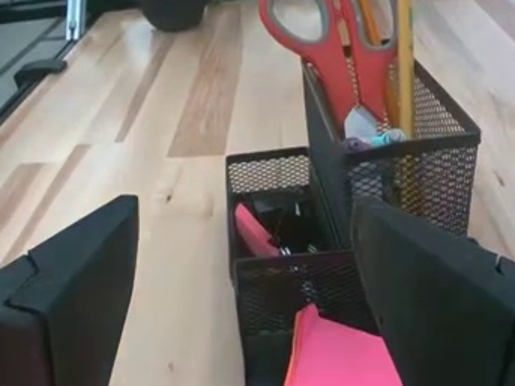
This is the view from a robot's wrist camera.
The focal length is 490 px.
You point straight at the yellow pencil at pixel x=404, y=23 after moving 9.1 centimetres to the right and 2.1 centimetres up.
Only counting the approach direction, the yellow pencil at pixel x=404, y=23 is forward of the fingertip plane by 14.9 centimetres.
